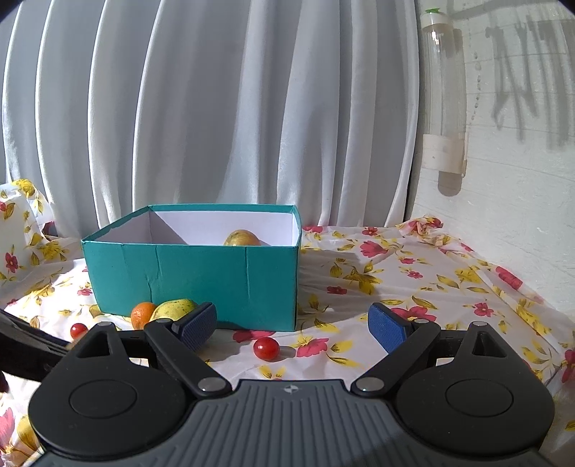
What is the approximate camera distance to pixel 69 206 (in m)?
0.513

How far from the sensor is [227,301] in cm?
29.5

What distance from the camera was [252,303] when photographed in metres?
0.296

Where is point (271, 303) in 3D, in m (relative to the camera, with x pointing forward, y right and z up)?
(0.297, -0.022, -0.069)

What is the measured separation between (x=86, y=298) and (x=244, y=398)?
1.378ft

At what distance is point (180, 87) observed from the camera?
482 millimetres

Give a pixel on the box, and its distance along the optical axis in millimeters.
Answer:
[194, 272], 281 millimeters

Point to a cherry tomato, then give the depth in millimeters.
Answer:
[266,348], 260 millimeters

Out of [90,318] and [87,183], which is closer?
[90,318]

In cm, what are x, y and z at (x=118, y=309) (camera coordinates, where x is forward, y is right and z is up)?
(30.3, -23.4, -9.1)

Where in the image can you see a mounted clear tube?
[444,104]

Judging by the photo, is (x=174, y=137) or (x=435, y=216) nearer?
(x=174, y=137)

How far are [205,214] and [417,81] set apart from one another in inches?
24.65

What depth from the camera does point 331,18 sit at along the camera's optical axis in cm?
47.0

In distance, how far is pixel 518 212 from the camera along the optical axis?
37.8 cm

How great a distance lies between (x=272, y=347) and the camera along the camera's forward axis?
0.261m

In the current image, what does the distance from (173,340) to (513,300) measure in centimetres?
48.8

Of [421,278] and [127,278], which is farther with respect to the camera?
[421,278]

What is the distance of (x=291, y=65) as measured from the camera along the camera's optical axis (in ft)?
1.717

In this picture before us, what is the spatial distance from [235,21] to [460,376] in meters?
0.700
